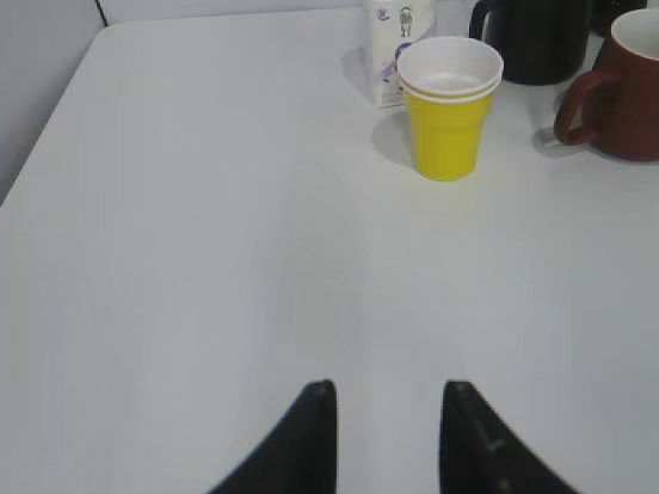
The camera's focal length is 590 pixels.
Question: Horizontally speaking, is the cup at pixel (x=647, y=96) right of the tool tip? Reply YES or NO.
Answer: YES.

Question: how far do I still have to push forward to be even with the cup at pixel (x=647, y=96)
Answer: Roughly 322 mm.

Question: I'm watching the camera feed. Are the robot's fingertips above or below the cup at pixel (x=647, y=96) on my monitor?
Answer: Below.

